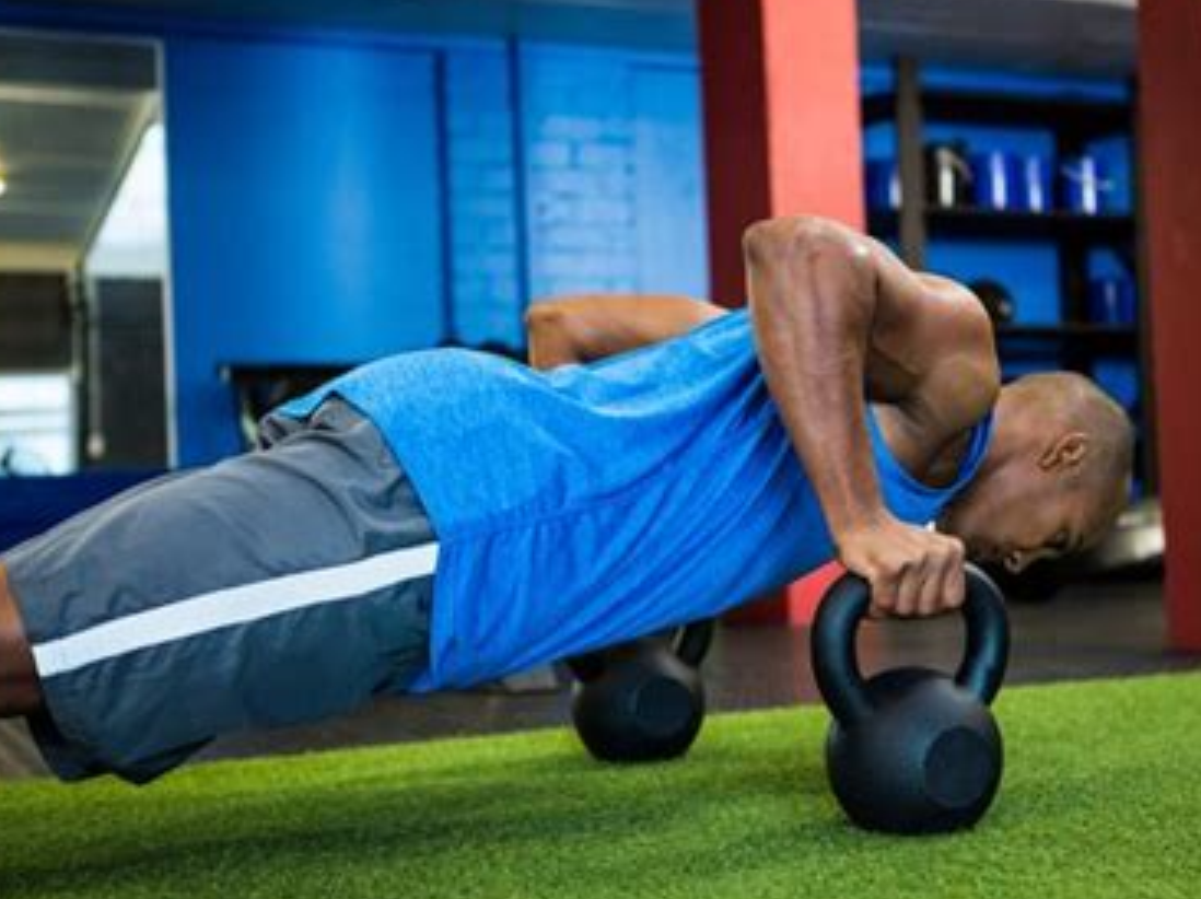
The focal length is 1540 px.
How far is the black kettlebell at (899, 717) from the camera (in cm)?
155.3
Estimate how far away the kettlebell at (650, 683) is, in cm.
215.6
